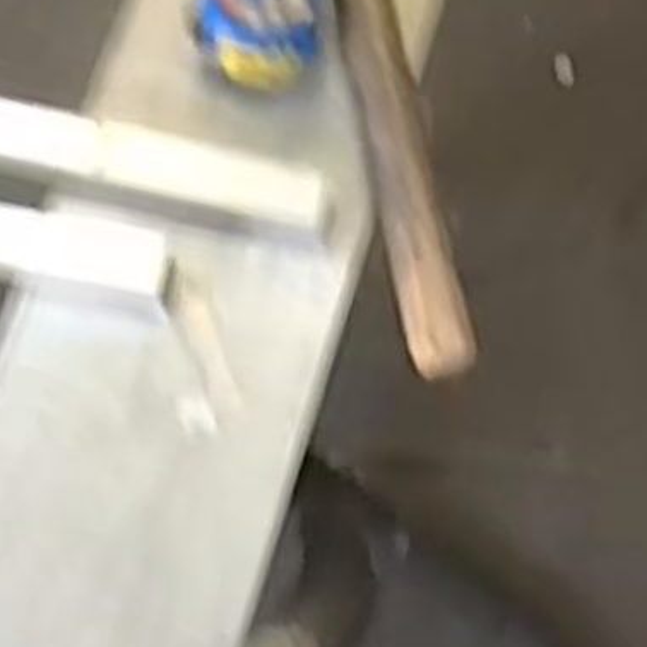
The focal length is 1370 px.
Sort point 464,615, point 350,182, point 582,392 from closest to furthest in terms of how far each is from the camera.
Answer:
point 350,182 → point 464,615 → point 582,392

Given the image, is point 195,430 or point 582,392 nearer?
point 195,430

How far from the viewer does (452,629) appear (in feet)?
3.788

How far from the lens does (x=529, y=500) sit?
1.323 metres

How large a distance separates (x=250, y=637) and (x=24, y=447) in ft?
0.437

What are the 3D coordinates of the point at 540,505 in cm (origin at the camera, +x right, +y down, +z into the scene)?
(20.7, 17.4, 132.0)

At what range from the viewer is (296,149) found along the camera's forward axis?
671mm

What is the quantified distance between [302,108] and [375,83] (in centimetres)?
4.4

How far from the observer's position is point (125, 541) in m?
0.617

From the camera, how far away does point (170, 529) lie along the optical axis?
0.615m

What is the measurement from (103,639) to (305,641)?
90mm

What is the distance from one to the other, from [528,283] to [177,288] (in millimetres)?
768

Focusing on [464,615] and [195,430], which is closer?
[195,430]

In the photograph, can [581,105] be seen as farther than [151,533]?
Yes

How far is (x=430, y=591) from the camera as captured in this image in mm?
1159

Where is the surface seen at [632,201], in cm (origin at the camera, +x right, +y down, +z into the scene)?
(30.3, -12.1, 134.6)

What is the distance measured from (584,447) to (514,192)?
10.63 inches

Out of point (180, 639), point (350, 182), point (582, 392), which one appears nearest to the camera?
point (180, 639)

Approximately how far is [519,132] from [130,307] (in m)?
0.841

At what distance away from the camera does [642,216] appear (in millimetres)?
1339

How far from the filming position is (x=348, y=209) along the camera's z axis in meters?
0.664

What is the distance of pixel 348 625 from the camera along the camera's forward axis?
622mm

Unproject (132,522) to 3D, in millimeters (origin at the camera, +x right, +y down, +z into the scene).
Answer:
(-87, 90, 620)
